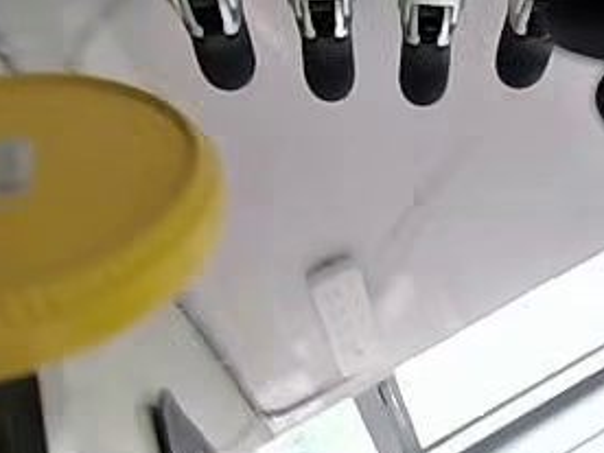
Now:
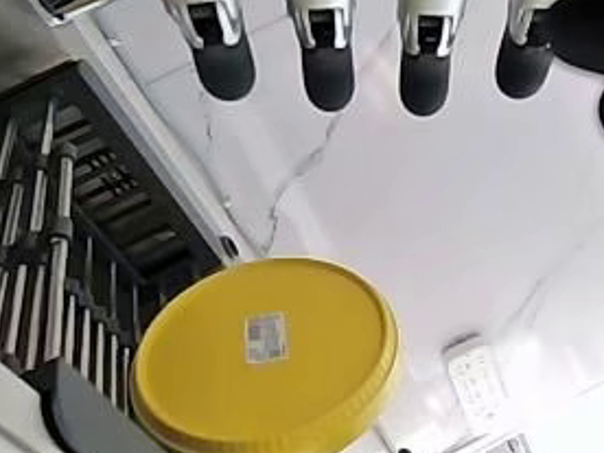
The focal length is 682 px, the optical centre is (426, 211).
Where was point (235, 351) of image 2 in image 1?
out of view
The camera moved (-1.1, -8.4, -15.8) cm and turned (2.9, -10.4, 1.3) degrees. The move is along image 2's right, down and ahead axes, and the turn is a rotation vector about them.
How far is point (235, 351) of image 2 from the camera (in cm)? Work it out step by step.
Same point in image 1: out of view, so can't triangulate
Depth ~ 45.5 cm
